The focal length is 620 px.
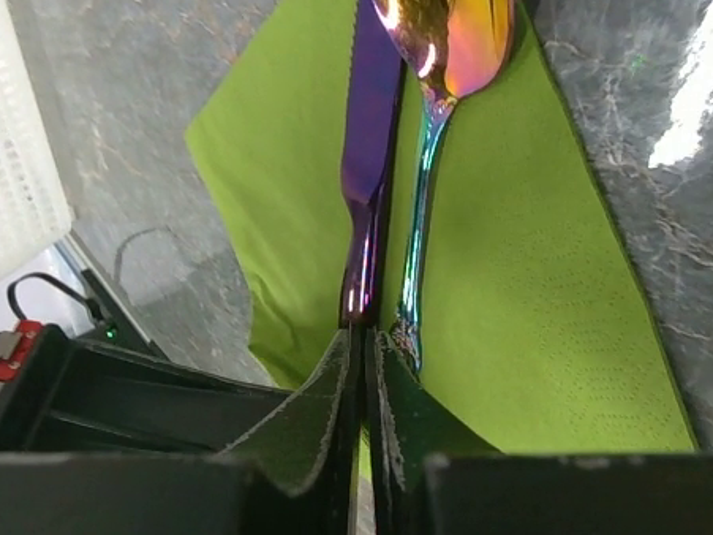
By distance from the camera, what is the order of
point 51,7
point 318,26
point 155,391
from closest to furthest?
point 318,26 → point 155,391 → point 51,7

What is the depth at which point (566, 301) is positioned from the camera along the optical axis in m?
0.145

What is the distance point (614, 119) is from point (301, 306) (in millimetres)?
169

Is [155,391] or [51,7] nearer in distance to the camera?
[155,391]

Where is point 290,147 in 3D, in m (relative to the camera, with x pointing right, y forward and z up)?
(-0.023, 0.219, 0.042)

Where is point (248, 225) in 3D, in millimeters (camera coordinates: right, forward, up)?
(-47, 272, 18)

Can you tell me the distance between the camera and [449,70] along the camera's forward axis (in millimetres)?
134

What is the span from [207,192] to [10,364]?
14.1cm

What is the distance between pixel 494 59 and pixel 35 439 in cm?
15.9

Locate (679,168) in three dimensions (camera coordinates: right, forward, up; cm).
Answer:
(6.0, 11.2, 1.8)

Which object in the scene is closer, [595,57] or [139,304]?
[595,57]

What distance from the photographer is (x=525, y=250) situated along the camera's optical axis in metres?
0.149

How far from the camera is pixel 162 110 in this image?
0.304 m

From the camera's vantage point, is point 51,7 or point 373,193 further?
point 51,7

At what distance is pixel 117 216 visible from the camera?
45.7 centimetres

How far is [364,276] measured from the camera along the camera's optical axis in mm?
201

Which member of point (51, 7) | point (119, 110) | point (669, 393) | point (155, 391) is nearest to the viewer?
point (669, 393)

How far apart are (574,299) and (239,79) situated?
0.488 ft

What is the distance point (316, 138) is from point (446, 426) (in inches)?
5.26

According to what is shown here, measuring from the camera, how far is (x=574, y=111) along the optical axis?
0.408ft

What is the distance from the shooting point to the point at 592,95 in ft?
0.393

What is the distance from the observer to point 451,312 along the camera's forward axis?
0.597ft

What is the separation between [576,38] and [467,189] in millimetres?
48
